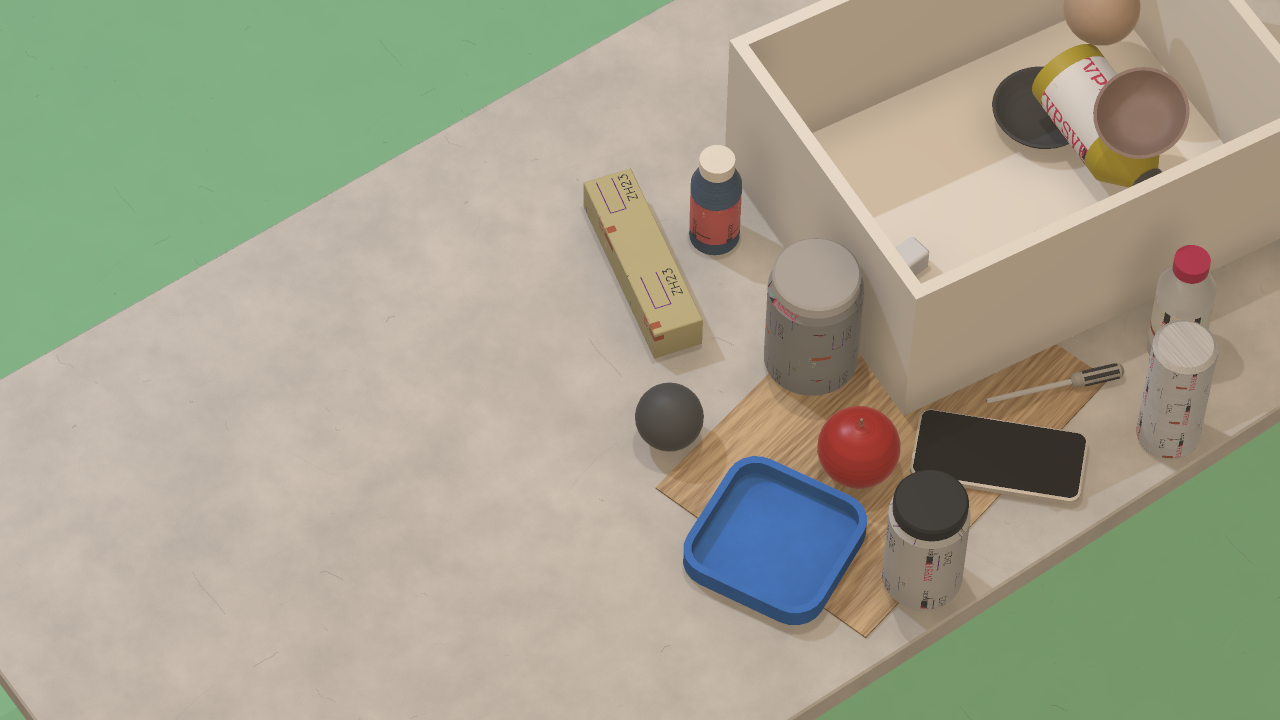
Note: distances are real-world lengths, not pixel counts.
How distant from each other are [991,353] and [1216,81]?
334mm

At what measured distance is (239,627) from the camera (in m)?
3.49

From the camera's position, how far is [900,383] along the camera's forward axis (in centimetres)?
358.1

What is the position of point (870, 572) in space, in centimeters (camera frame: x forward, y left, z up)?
(352.2, -18.7, -17.3)

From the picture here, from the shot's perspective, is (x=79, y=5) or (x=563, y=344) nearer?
(x=563, y=344)

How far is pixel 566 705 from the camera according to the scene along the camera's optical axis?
135.96 inches

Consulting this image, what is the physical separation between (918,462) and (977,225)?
25.2 centimetres

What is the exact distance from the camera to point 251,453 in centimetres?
358.4

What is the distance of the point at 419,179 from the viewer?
3742 millimetres

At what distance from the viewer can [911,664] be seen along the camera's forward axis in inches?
167.67

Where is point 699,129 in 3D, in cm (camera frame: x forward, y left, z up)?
(377.5, -5.2, 20.1)

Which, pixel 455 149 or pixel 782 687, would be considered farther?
pixel 455 149

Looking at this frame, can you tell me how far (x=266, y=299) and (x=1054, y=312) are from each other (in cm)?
66.4

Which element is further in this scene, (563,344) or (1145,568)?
(1145,568)

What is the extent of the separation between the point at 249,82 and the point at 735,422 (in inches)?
47.84

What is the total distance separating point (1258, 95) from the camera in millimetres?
3664

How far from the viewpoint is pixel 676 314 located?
362.1cm
